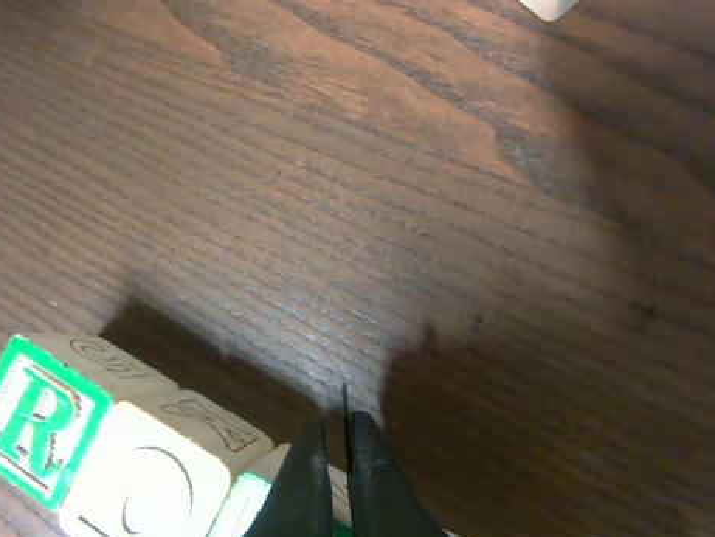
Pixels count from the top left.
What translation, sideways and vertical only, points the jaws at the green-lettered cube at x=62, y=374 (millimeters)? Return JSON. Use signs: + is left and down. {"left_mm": 57, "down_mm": -7}
